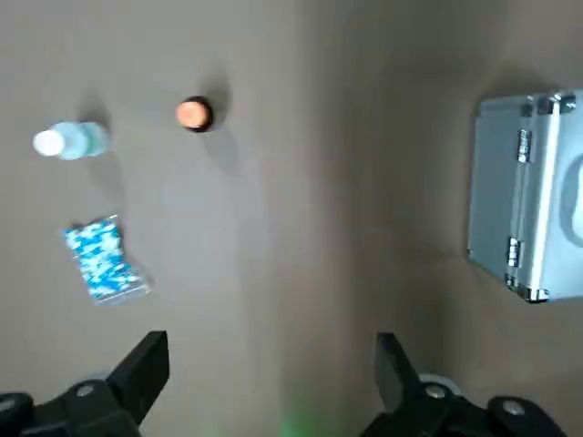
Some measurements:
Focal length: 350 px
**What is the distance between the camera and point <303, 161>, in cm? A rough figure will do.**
Approximately 53 centimeters

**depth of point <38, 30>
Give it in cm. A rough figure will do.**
Approximately 47 centimeters

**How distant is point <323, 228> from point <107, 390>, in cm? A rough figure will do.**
Approximately 47 centimeters

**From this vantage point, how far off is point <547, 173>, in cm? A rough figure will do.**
Approximately 39 centimeters

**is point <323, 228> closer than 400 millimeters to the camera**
No

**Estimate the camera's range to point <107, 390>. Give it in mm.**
Approximately 98 millimeters

